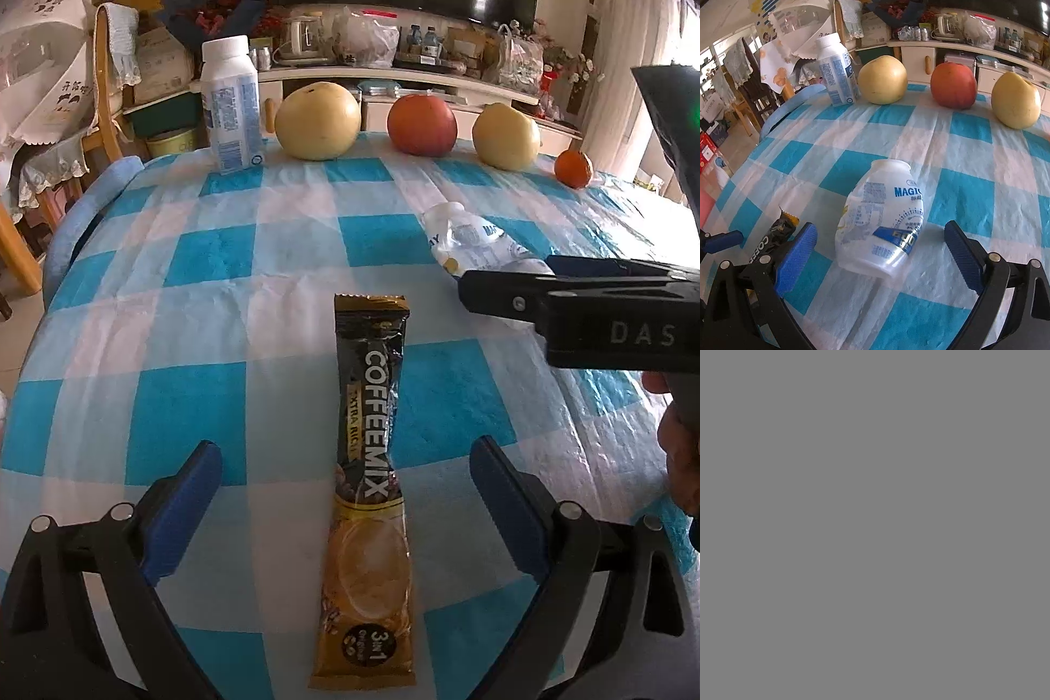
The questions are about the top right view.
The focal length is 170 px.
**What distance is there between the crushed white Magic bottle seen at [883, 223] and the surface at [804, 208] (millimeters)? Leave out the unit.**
89

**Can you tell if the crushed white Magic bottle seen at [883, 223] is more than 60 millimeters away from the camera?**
yes

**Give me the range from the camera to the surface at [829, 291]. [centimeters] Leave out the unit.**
9.9

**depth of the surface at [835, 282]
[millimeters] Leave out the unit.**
103

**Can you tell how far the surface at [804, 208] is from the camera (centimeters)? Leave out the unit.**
15.3

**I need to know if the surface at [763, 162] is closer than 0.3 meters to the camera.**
yes

